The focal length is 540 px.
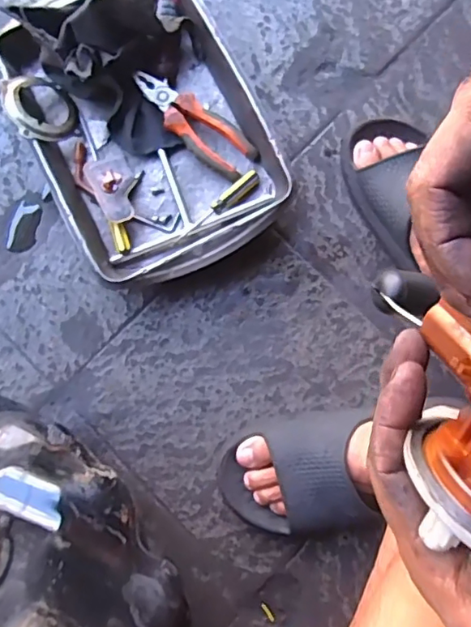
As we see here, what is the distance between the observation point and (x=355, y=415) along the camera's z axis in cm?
58.2

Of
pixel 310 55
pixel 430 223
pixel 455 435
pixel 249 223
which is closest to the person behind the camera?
pixel 430 223

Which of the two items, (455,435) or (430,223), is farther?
(455,435)

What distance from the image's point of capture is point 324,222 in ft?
2.04

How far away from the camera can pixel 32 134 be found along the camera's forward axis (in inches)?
23.01

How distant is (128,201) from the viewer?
60.4 cm

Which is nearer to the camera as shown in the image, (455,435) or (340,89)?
(455,435)

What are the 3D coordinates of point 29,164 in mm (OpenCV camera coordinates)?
(-243, -179, 631)

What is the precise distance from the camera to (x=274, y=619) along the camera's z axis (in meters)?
0.60

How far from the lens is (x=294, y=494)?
1.851 ft

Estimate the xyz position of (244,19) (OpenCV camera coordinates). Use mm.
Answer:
(11, -367, 634)

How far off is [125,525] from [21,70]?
52.3cm

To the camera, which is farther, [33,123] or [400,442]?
[33,123]

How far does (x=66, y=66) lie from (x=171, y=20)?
5.23 inches

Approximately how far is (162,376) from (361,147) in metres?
0.34

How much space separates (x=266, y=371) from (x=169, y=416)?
11.6 centimetres

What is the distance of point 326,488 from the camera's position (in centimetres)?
54.5

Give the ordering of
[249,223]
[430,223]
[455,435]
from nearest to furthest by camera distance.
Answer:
[430,223] < [455,435] < [249,223]

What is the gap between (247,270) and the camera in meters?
0.62

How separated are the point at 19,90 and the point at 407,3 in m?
0.48

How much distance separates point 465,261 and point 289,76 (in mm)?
531

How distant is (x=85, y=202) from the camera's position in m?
0.62

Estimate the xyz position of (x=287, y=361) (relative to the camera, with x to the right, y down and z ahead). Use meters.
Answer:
(0.058, 0.050, 0.613)
